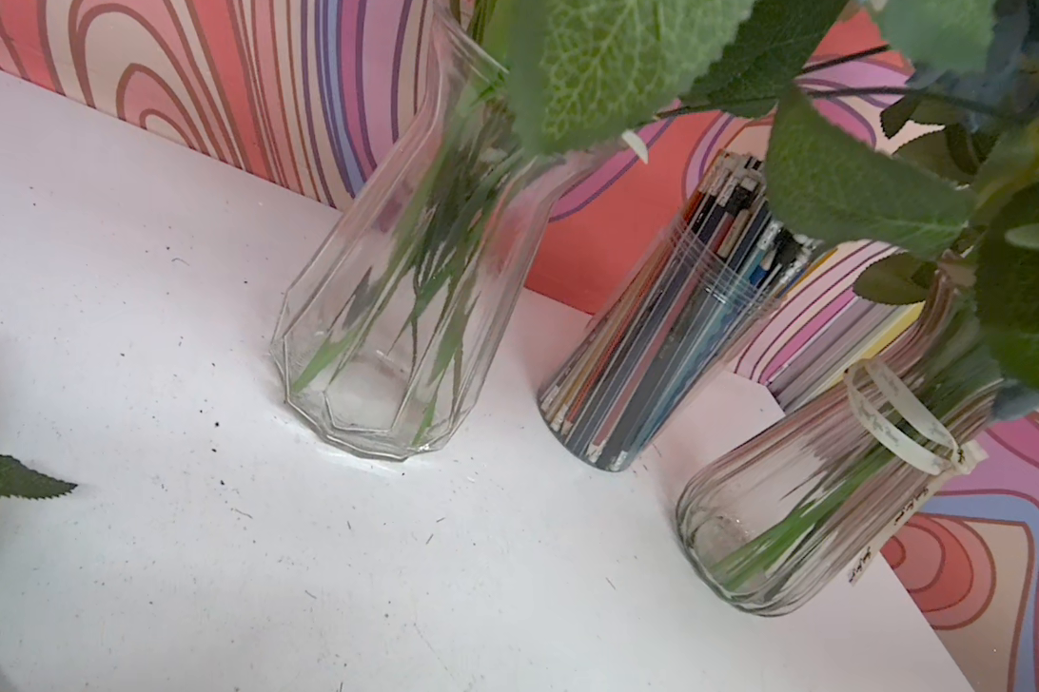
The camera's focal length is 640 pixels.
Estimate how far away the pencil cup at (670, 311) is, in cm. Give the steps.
True size ~ 7.4 cm
Edge pixels: (631, 278), (727, 359)
Size in the image = sqrt((727 - 631)**2 + (359 - 278)**2) = 126 px
Depth = focal length * true size / size in the image = 640 * 7.4 / 126 = 37.6 cm
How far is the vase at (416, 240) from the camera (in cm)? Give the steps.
True size ~ 8.4 cm
Edge pixels: (351, 206), (518, 293)
Size in the image = sqrt((518 - 351)**2 + (293 - 206)**2) = 188 px
Depth = focal length * true size / size in the image = 640 * 8.4 / 188 = 28.6 cm
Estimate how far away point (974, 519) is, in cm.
61.2
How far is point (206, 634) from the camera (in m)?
0.23
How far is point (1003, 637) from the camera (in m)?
0.57
